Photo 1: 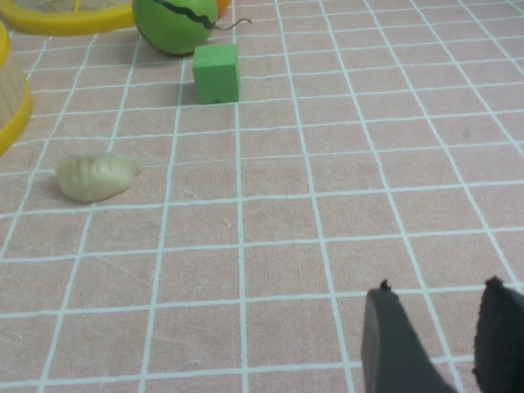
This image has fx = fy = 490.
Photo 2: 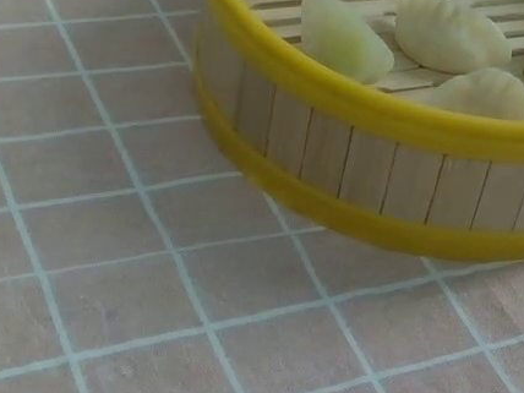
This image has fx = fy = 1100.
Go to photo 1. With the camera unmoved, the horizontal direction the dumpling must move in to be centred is right.
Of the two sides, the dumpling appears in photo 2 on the right.
